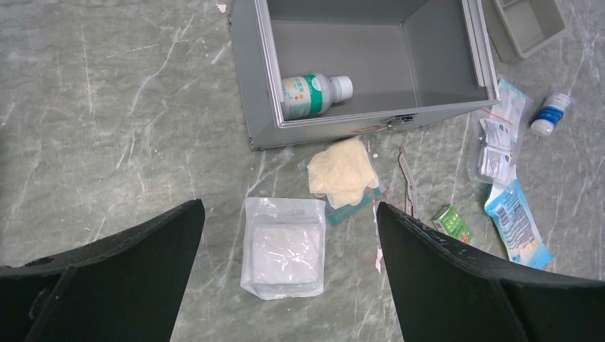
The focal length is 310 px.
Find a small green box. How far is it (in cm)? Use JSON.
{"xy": [448, 222], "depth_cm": 41.7}
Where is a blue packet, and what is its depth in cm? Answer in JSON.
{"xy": [507, 208], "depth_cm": 46.1}
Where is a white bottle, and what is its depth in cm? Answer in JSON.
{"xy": [557, 102], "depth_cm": 50.8}
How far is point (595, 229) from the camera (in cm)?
55.4
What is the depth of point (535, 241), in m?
0.489
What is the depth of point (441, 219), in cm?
41.5
